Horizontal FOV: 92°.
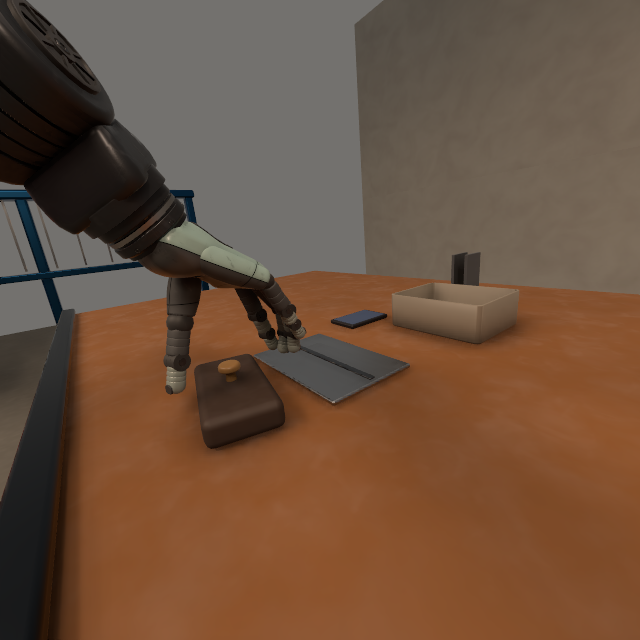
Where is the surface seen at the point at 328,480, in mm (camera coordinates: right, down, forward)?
(6, 110, 213)

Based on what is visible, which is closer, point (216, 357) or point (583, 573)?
point (583, 573)

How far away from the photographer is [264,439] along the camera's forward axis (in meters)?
0.262

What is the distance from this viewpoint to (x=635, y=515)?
0.556 feet

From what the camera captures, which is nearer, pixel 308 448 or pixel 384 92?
pixel 308 448

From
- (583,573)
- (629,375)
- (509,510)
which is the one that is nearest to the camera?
(583,573)

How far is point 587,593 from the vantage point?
13.7 centimetres

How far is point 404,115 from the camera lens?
197.77 inches

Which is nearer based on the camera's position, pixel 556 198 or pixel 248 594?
pixel 248 594

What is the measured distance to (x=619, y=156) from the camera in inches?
127.10

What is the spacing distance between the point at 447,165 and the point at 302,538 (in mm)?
5470

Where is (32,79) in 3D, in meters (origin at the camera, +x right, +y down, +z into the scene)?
(-0.137, -0.115, 0.147)

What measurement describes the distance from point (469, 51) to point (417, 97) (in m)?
0.847

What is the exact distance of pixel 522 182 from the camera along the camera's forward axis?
3958 millimetres

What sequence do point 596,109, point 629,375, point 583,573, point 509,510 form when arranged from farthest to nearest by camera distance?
point 596,109 → point 629,375 → point 509,510 → point 583,573

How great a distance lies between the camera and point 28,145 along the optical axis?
167 mm

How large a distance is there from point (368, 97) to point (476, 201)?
9.297 feet

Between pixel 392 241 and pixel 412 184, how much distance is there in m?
1.027

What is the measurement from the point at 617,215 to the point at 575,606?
464.1 centimetres

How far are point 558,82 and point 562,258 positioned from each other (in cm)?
196.3

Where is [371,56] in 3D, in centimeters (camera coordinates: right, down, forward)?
(87.5, -447.5, 524.7)

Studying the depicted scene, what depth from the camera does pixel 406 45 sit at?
472.9cm

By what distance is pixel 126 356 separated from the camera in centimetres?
49.5
